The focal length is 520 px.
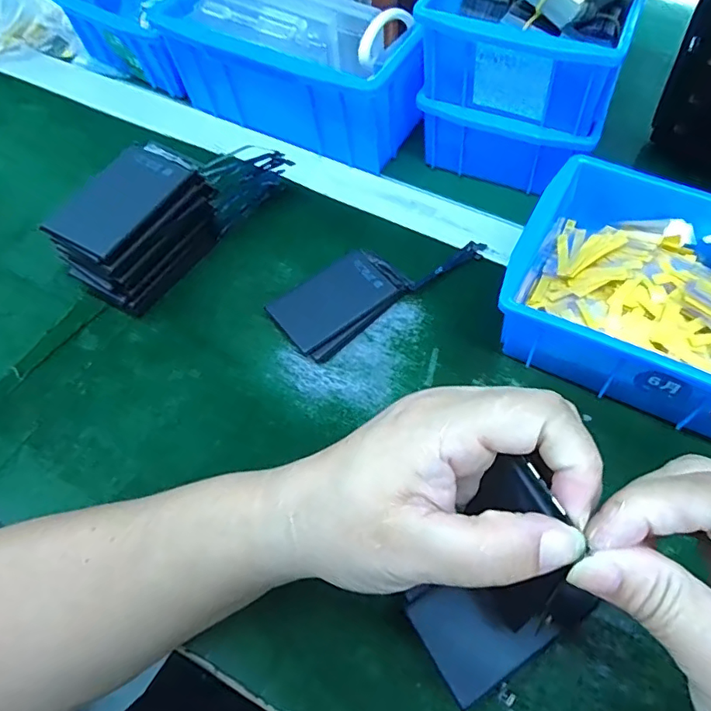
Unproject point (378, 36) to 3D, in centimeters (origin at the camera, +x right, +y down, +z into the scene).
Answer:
(1.9, -24.5, 40.3)

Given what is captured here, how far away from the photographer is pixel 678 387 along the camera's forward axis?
26.5 cm

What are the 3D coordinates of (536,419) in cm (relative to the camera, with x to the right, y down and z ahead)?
(5.5, 1.9, 15.2)

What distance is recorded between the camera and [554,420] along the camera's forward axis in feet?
0.496

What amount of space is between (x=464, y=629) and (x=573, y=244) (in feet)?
0.799

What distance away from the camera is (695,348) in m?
0.285

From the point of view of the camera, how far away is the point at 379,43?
0.407 m

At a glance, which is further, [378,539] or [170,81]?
[170,81]

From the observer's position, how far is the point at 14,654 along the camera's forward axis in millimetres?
211

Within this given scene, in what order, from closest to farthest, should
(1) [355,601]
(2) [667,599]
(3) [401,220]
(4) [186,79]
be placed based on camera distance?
1. (2) [667,599]
2. (1) [355,601]
3. (3) [401,220]
4. (4) [186,79]

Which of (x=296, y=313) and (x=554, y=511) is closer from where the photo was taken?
(x=554, y=511)

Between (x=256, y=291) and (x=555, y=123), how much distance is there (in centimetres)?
23.6

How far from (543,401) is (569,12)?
29.2 cm

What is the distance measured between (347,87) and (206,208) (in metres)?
0.129

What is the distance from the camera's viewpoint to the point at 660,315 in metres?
0.298

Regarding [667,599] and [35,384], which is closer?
[667,599]

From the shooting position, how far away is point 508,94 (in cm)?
34.5

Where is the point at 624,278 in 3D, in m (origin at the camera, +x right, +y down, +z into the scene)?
(0.169, -0.049, 0.312)

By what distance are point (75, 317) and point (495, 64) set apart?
326 millimetres

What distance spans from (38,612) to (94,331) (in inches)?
8.06

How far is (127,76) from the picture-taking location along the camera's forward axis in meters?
0.536

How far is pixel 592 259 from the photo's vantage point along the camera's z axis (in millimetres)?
325

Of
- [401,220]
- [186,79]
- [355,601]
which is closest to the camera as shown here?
[355,601]
